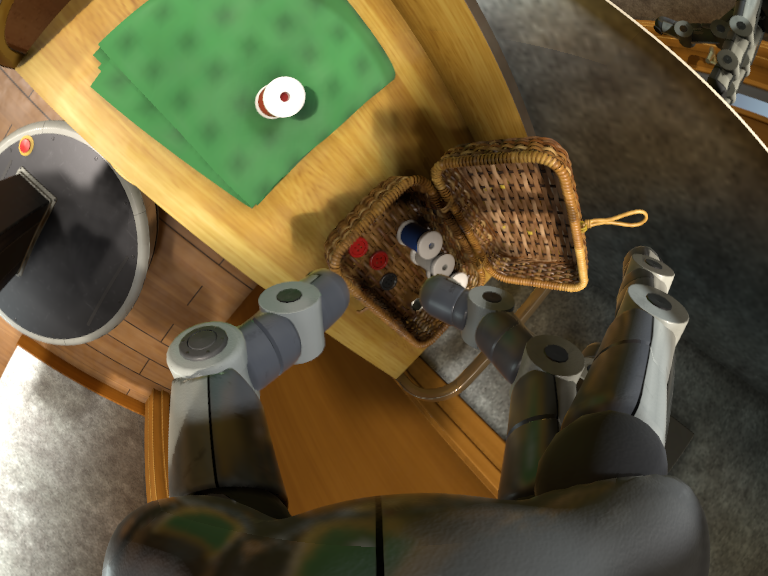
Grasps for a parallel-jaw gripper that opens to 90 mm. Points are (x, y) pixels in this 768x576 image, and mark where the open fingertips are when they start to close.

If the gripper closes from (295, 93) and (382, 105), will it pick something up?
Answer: No

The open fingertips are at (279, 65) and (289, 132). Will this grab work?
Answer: Yes

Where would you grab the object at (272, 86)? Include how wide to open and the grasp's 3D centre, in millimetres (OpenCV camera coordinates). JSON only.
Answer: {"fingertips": [[265, 70], [287, 130]], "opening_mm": 50, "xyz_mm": [-78, -136, 203]}

